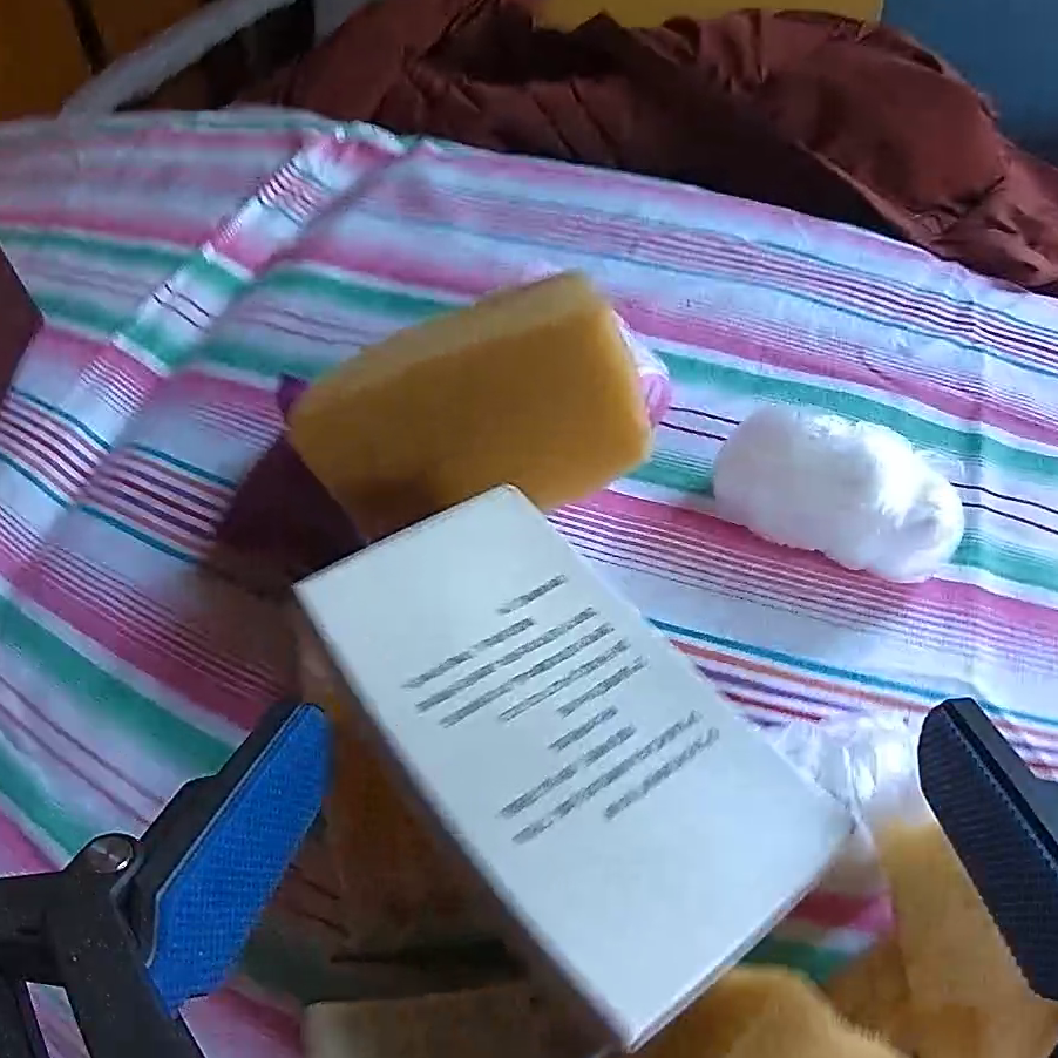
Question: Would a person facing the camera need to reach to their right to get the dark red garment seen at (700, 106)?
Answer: no

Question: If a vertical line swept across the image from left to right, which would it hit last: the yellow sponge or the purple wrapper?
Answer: the yellow sponge

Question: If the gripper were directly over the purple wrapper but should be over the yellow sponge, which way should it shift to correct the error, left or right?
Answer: right

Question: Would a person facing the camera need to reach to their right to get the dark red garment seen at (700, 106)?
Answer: no

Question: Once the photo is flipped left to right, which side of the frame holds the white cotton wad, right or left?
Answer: left

